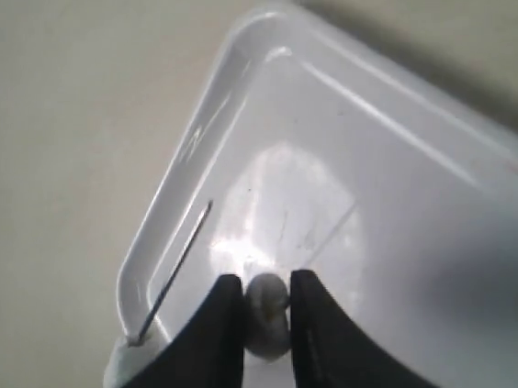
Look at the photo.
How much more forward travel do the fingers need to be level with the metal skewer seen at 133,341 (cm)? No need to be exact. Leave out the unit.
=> 11
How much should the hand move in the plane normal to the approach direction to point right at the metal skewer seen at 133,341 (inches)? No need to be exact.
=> left 3 / down 4
